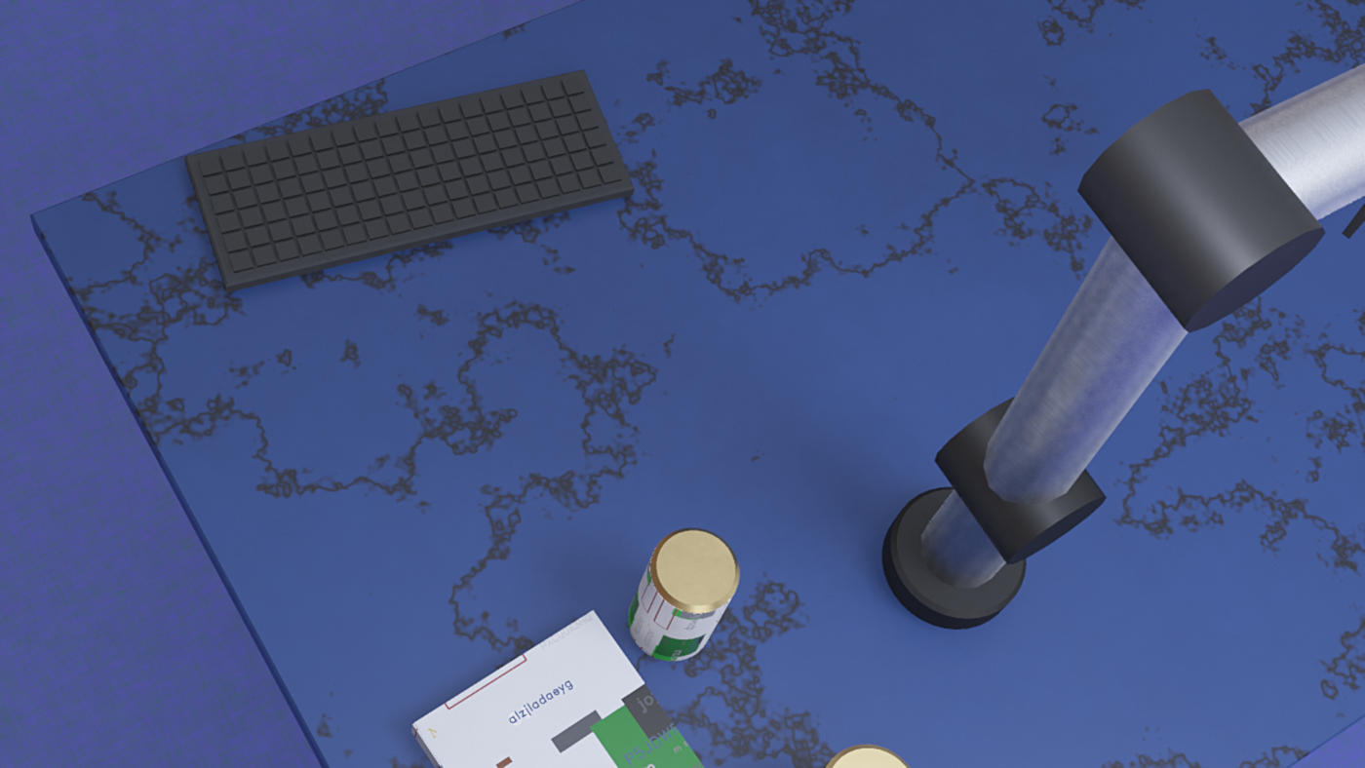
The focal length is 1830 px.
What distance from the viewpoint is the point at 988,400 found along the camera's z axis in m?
1.573

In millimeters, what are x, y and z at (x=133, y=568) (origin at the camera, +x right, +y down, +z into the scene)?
(-629, 212, 2099)

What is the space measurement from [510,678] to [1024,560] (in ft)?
1.390

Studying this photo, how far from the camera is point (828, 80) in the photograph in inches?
66.77

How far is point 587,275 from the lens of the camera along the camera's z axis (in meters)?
1.561

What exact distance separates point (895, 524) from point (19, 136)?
1389 mm

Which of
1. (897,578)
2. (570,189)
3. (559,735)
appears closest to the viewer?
(559,735)

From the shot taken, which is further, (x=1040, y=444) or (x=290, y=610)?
(x=290, y=610)

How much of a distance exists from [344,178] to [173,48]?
99.5cm

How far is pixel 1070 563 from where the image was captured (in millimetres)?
1516

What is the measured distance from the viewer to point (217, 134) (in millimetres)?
2371

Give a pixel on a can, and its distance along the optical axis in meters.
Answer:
(682,594), 1.316 meters

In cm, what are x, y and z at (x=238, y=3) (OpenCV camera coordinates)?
(-59.8, -51.3, 246.7)

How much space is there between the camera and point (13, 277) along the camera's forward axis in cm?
223.4

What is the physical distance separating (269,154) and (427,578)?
1.296ft

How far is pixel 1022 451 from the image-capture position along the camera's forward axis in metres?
1.227

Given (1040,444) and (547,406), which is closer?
(1040,444)

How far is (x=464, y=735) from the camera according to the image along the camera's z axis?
4.414 feet
